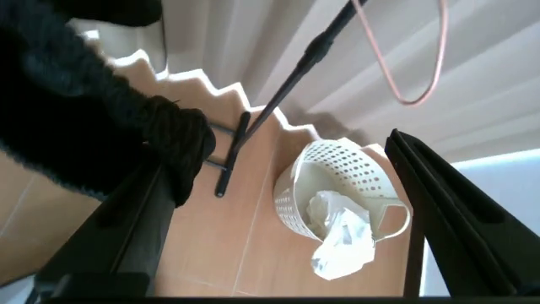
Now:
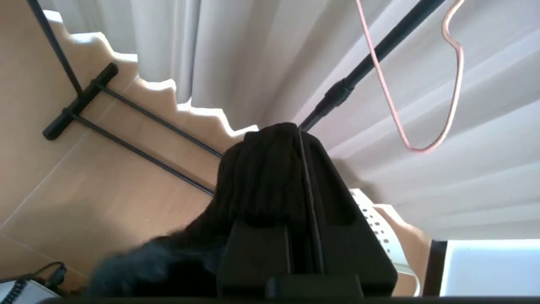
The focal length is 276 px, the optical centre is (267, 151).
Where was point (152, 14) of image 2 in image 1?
out of view
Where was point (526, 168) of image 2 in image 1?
[500, 94]
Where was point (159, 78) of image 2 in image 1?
[127, 53]
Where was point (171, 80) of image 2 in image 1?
[141, 51]
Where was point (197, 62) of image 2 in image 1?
[163, 31]
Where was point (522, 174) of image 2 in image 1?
[496, 100]
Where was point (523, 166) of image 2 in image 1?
[497, 92]
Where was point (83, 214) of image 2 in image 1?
[82, 204]
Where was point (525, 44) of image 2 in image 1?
out of view
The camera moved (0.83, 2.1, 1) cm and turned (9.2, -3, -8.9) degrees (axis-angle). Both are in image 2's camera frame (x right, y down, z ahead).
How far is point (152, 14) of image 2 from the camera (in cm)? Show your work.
In image 1: out of view, so can't triangulate
Depth by eye ≈ 89.0 cm
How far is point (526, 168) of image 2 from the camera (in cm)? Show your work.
In image 1: (500, 94)
Lens distortion: small
Without the rotation = (500, 94) rotated by (-9.2, 3, 8.9) degrees = (526, 176)
Shift in y = 176 - 168 = 8 px, too small to triangulate
Depth by eye ≈ 75.2 cm
